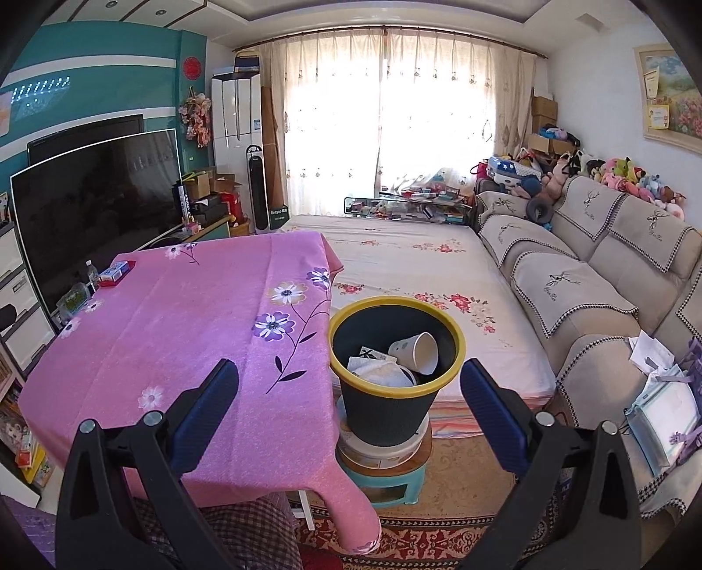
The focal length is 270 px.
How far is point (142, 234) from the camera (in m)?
1.551
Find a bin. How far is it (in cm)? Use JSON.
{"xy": [395, 373], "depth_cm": 46.4}
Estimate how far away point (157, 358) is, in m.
0.313
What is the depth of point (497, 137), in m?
2.233
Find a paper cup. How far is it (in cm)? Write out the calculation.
Position in the image: (417, 351)
Opposite edges: (398, 363), (438, 349)
Size in pixels = √((438 − 398)² + (363 − 349)²) = 42 px
Actual size ≈ 8.0 cm
Depth = focal length × actual size / size in pixels = 270 × 8.0 / 42 = 51.4 cm
